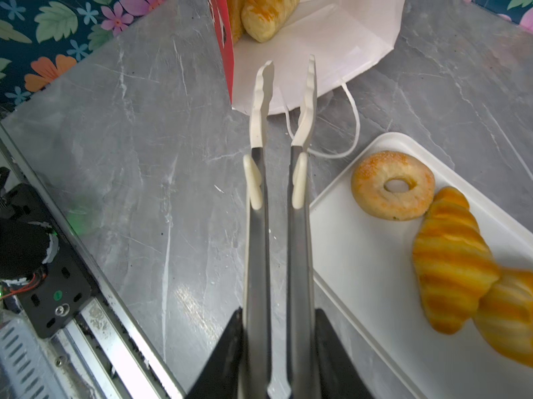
> Which vertical edge of the picture, right or left, is furthest from the croissant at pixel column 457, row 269?
left
> Would a sideways shift to the camera's right take the gripper away from or toward the doughnut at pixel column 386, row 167?
toward
> From the camera's perspective, if the gripper moves sideways to knock the croissant aside, is the gripper side closest to the croissant its right or left?
right
> To slip past the white tray at pixel column 361, row 245 without contact, should the gripper travel along the right or left part of the frame?
left
> If the gripper moved a little to the left in this view, would it get closer to the doughnut?
no
